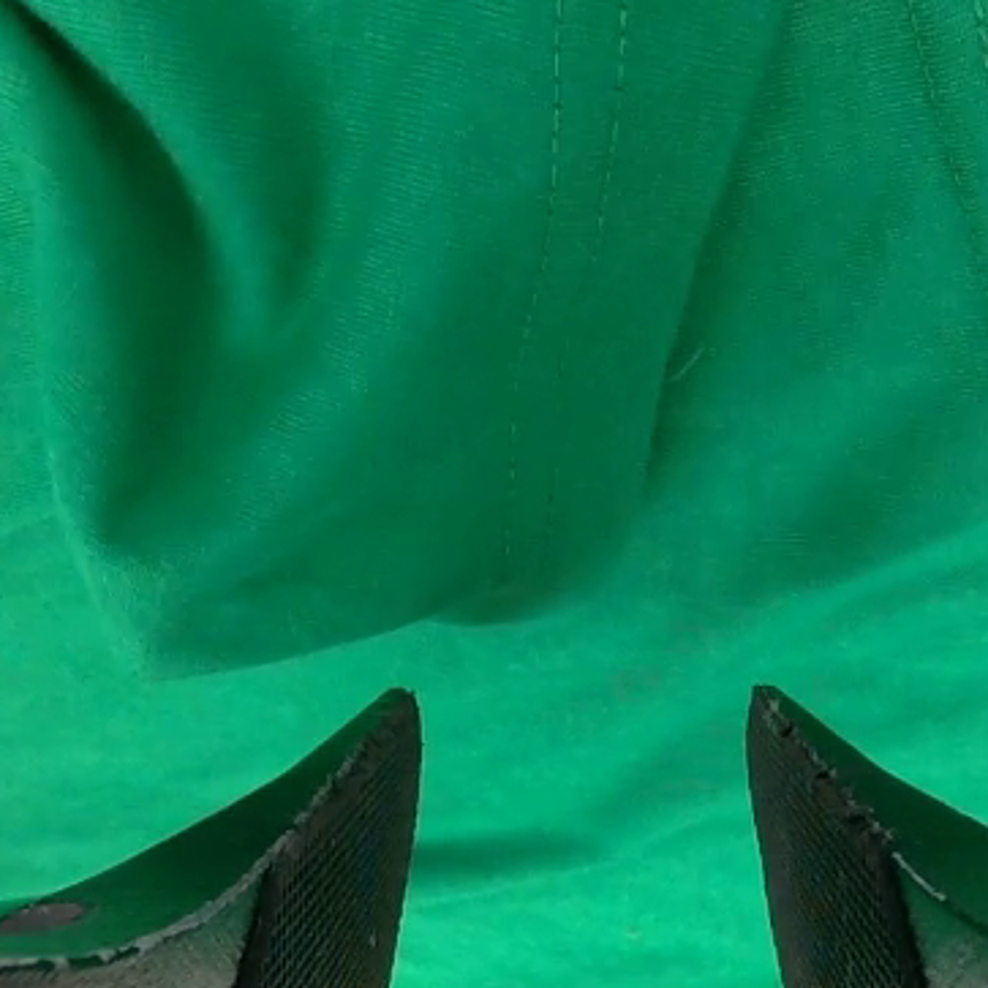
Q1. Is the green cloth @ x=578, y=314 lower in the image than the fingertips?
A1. no

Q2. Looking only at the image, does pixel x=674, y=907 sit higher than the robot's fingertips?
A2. no

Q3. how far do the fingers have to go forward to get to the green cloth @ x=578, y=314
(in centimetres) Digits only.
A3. 2.4

